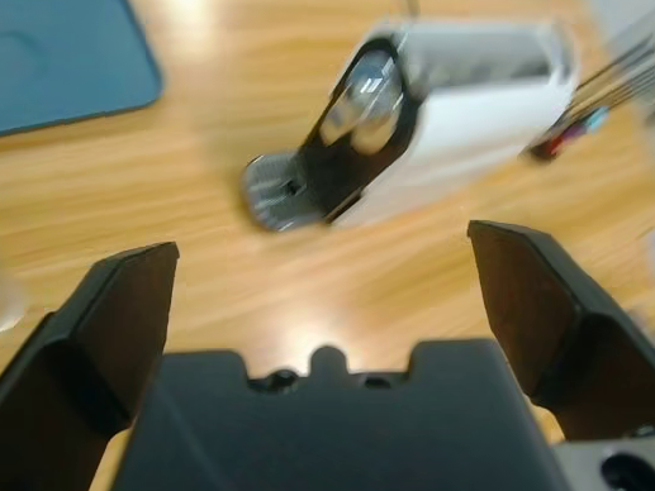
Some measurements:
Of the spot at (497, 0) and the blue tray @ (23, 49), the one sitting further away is the spot at (497, 0).
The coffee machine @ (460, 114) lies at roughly 28.5 cm from the camera.
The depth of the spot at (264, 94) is 46.8 cm.
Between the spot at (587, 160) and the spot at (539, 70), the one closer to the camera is the spot at (539, 70).
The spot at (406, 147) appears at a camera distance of 29.3 cm.
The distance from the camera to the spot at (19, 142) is 34.1 cm.
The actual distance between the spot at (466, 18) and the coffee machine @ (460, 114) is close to 51.1 cm.
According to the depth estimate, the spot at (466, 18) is 67.8 cm from the camera.
